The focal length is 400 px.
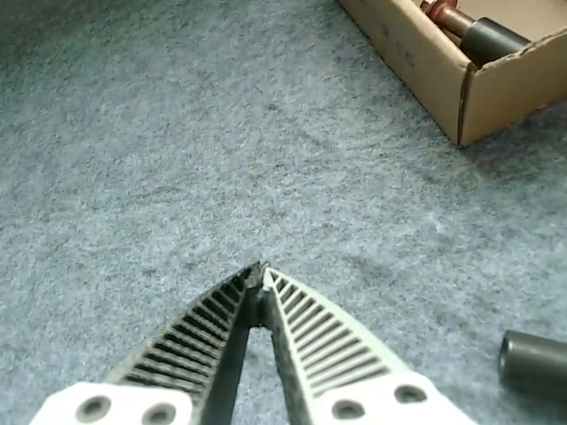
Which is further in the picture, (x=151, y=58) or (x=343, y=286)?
(x=151, y=58)

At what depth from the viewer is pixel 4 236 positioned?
26.0cm

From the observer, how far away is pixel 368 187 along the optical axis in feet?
0.616

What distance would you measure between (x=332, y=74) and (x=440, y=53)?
87 mm

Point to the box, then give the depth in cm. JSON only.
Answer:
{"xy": [425, 72], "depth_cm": 16.7}

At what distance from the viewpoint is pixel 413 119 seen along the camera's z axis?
195 millimetres

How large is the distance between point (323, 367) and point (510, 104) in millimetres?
136

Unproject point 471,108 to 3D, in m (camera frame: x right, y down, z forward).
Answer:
(0.072, -0.040, 0.154)

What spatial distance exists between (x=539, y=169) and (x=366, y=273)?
3.27 inches

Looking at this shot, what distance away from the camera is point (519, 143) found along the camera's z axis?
17.3 cm

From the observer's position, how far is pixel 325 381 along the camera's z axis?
0.267 feet

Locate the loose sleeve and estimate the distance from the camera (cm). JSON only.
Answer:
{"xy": [535, 367], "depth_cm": 12.6}

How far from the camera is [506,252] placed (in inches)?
6.18

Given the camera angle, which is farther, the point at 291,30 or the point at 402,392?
the point at 291,30

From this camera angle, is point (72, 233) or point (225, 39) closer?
point (72, 233)

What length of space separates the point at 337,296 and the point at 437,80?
0.098 meters

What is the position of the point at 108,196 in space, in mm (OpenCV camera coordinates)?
(-107, -10, 244)

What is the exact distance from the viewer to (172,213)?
221 millimetres

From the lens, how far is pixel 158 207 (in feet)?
0.744
